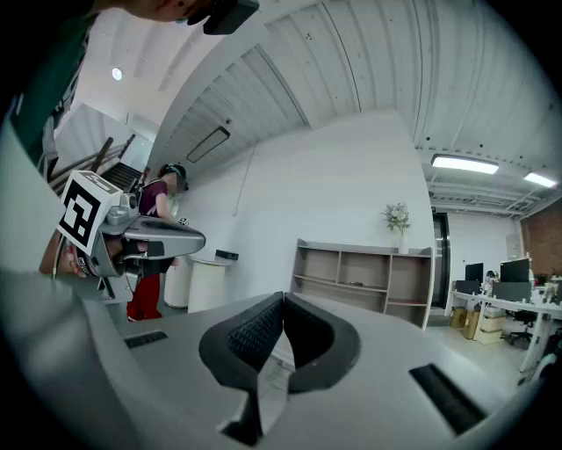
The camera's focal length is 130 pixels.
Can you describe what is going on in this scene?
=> This is a wide, fisheye view of a bright indoor workspace with white walls and a ribbed white ceiling. A person in red trousers stands on the left, near a handheld device with a black-and-white marker on it. A low shelf unit stands against the wall, and desks with monitors are off to the right.
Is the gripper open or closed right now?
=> The gripper looks closed, with the tips of its two black fingers meeting.
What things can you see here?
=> I can see a black gripper, a grey surface, a device with a square marker, a person, a shelf unit, a vase of flowers, desks, monitors, cardboard boxes and ceiling lights.
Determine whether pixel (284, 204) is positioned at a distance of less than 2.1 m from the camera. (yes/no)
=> yes
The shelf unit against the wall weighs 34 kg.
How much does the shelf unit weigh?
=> The shelf unit weighs 34 kg.
